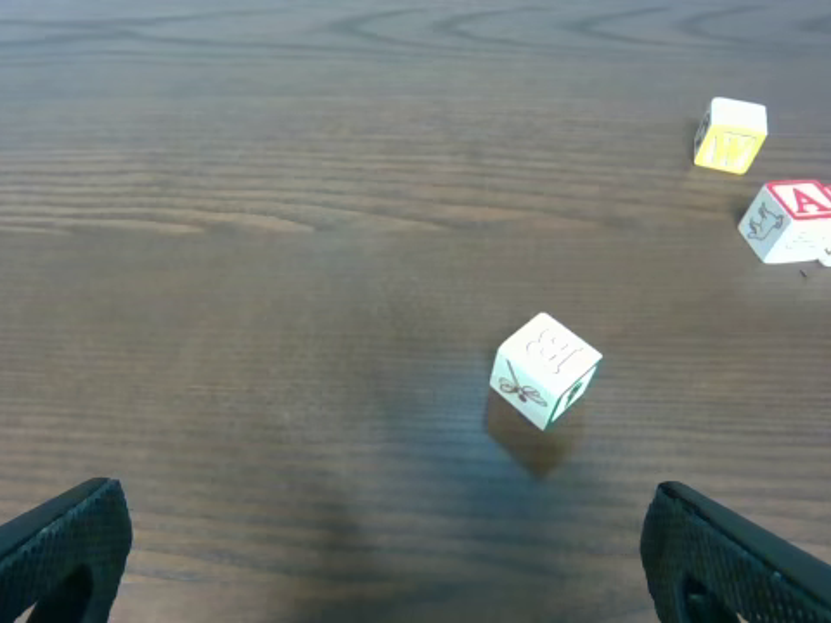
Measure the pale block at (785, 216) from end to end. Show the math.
True size ≈ 4.1 cm
Edges: (759, 194), (822, 248)
Size in pixels = √((822 - 759)² + (248 - 194)²) = 83 px
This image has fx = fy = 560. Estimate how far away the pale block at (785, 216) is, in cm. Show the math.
Depth = focal length × true size / size in pixels = 560 × 4.1 / 83 = 27.7 cm
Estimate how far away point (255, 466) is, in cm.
22.4
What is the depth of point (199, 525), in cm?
21.0
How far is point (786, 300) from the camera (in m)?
0.276
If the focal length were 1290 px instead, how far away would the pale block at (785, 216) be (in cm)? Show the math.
Depth = focal length × true size / size in pixels = 1290 × 4.1 / 83 = 63.7 cm
